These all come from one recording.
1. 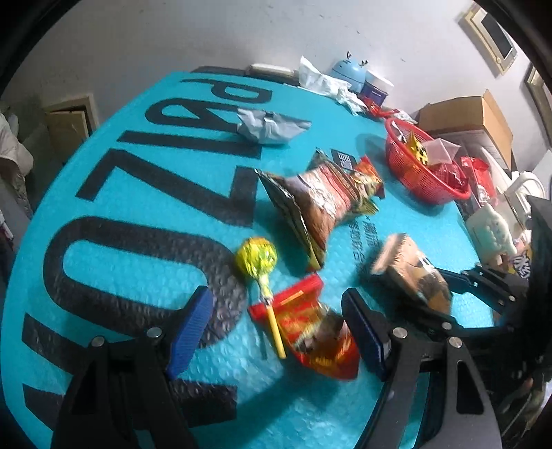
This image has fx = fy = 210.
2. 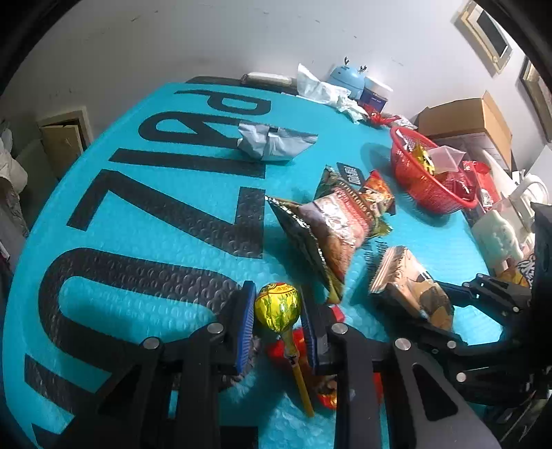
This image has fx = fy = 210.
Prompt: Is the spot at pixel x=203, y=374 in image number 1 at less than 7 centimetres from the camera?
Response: No.

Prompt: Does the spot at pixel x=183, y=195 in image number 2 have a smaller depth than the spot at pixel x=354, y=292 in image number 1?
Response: No.

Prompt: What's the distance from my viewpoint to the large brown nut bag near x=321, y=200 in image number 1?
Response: 13.3 centimetres.

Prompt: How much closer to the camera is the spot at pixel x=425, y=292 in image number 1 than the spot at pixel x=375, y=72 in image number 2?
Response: 23.8 centimetres.

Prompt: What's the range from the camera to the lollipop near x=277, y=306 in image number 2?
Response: 10.4 centimetres.

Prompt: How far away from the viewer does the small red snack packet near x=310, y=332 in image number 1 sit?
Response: 12.3 centimetres.

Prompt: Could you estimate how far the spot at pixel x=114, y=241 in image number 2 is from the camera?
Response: 12.5 centimetres.

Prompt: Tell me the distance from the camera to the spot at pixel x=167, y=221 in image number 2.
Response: 14.8 centimetres.

